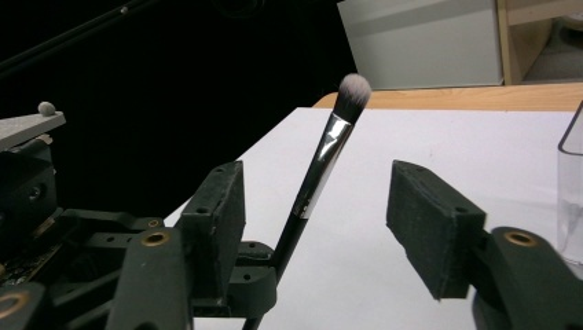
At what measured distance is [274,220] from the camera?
39.4 cm

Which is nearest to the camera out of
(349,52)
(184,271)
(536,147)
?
(184,271)

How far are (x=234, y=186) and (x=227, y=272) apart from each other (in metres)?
0.025

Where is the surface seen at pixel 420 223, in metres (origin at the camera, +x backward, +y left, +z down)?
(-0.081, -0.035, 0.016)

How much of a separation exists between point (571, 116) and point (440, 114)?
135 mm

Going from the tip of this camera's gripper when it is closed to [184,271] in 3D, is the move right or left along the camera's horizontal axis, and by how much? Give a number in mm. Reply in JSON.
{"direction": "left", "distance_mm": 31}

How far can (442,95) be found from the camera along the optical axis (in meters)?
0.490

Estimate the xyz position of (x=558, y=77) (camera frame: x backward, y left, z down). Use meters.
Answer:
(-1.320, -1.193, -0.387)

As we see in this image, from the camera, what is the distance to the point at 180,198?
1250mm

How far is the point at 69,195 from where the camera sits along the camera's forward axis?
99.5 cm

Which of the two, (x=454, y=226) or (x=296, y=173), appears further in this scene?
(x=296, y=173)

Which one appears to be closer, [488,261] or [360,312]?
[488,261]

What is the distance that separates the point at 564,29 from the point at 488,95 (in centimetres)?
169.7

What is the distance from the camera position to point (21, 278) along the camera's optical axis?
11.9 centimetres

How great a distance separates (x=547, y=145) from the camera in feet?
0.980

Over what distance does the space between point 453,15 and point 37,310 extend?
1.595 m

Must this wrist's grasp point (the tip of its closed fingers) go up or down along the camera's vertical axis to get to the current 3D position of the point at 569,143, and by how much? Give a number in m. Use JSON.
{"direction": "up", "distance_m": 0.019}

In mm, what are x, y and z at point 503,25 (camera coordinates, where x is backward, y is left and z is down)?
(-1203, -866, -566)

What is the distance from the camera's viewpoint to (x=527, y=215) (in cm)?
25.1

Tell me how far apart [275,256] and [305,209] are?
28 mm

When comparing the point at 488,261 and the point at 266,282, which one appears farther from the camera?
the point at 266,282

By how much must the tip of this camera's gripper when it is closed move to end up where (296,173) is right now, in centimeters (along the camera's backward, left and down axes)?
(-34.9, 0.0, 0.8)

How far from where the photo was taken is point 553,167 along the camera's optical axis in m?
0.276

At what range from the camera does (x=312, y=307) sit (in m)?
0.271

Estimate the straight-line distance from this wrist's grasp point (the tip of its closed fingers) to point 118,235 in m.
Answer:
0.103

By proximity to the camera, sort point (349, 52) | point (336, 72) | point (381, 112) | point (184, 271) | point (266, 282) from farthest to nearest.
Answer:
1. point (336, 72)
2. point (349, 52)
3. point (381, 112)
4. point (266, 282)
5. point (184, 271)

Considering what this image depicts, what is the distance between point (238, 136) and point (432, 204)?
1.351 metres
